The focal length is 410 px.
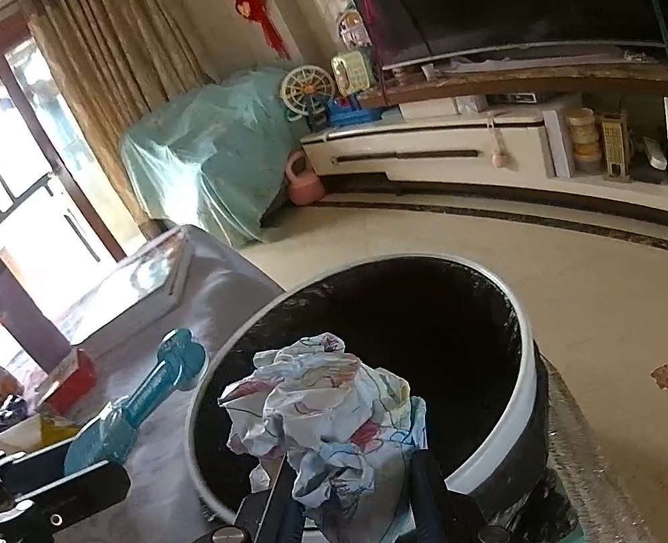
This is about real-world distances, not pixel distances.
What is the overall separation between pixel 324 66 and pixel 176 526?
2.001 m

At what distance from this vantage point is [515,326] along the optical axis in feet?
0.606

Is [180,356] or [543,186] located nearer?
[180,356]

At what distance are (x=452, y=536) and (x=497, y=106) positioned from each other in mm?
1364

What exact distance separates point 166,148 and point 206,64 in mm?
993

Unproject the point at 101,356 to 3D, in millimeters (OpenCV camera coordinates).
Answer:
(-284, 90, 437)

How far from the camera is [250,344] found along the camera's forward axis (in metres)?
0.275

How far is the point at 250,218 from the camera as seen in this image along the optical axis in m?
1.814

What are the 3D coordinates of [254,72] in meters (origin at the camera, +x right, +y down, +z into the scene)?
(-0.413, -1.056, 1.953)

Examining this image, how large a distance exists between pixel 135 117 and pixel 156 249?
215.6 cm

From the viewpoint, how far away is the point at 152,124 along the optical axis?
2.098 metres

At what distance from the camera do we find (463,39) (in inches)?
47.31

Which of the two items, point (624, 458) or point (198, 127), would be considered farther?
point (198, 127)

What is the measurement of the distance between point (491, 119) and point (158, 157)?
5.188 feet

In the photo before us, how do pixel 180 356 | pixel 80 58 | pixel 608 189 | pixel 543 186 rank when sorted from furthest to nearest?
pixel 80 58 → pixel 543 186 → pixel 608 189 → pixel 180 356

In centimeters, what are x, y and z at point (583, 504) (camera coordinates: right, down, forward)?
(27.1, 23.8, 33.2)

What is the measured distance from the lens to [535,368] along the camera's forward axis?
16.0 cm

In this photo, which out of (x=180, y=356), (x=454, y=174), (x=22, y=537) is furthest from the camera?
(x=454, y=174)

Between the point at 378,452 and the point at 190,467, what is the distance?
134 millimetres

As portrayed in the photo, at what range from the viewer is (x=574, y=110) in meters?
0.998

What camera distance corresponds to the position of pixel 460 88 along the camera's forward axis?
46.00 inches

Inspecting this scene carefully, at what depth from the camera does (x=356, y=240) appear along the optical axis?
1.488 m

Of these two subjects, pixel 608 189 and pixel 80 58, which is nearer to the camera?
pixel 608 189
